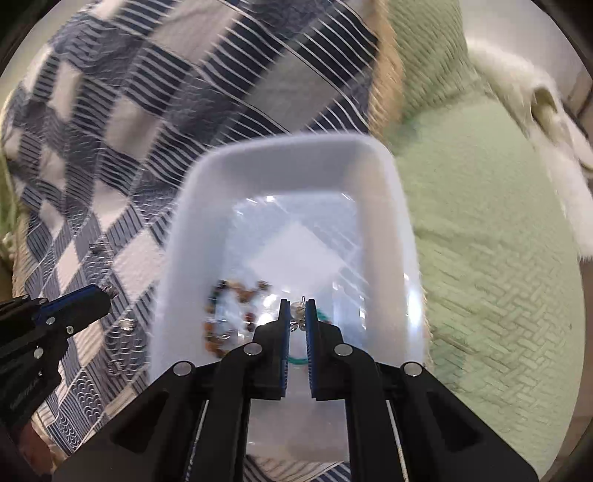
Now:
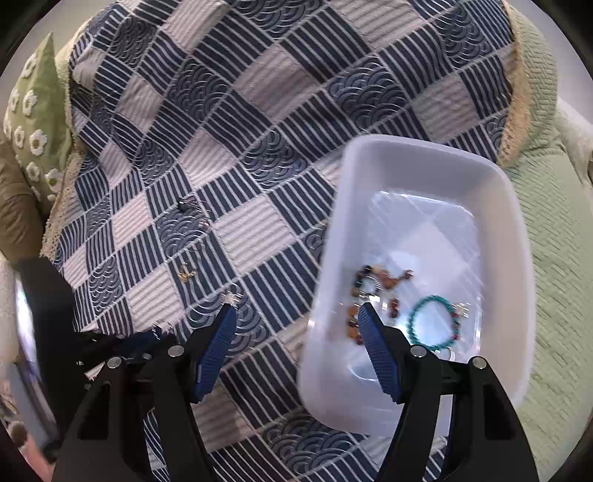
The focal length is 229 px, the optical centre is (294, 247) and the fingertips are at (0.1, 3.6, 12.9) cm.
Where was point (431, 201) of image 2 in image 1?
[303, 196]
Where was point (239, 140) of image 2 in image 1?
[124, 183]
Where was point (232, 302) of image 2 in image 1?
[128, 326]
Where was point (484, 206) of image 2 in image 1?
[362, 186]
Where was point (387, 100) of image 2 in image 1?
[223, 110]
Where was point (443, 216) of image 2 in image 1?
[314, 210]
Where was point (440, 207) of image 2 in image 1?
[312, 201]
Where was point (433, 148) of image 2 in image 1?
[277, 143]
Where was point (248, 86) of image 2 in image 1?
[112, 138]
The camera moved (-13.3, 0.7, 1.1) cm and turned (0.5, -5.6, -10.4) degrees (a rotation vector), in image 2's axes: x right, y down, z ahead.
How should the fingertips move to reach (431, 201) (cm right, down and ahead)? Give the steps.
Match in image 1: (303, 196)
Lens distortion: too large to triangulate
Depth by eye ≈ 25.4 cm
Right of the camera ≈ 17.8 cm
Down from the camera ≈ -5.9 cm
From the fingertips = (right, down, depth) - fingertips = (17.8, -5.9, 25.4) - (0.1, 3.6, 12.9) = (17.7, -9.5, 12.5) cm
Is that point where the fingertips would close? no
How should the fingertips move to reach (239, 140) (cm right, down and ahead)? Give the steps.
Match in image 1: (124, 183)
Lens distortion: too large to triangulate
Depth by eye ≈ 27.5 cm
Right of the camera ≈ -7.3 cm
Down from the camera ≈ -14.1 cm
From the fingertips = (right, down, depth) - fingertips = (-7.3, -14.1, 27.5) - (0.1, 3.6, 12.9) = (-7.4, -17.7, 14.6) cm
Is that point where the fingertips would close? no
